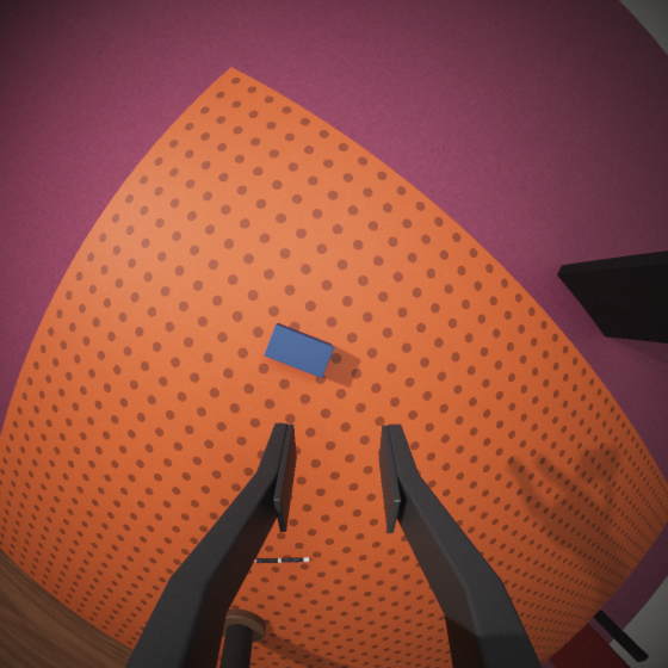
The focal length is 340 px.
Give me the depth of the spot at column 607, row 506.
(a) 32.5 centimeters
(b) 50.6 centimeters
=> (b)
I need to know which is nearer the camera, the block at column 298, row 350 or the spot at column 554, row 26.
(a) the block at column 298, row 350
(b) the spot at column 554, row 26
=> (a)
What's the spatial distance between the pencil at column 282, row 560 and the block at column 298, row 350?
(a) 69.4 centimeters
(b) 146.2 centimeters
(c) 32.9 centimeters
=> (c)
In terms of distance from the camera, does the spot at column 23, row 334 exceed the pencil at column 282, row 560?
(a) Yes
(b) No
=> (a)
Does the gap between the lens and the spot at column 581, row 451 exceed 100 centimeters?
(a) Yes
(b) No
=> (b)
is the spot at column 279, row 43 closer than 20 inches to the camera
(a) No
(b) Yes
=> (a)
